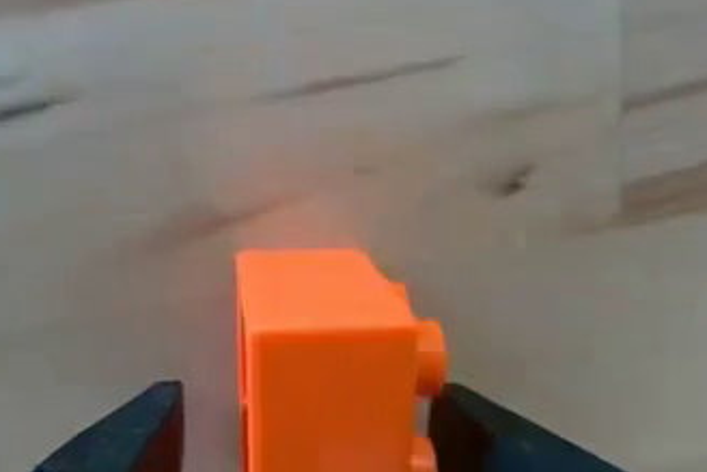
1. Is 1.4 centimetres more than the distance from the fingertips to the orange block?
nope
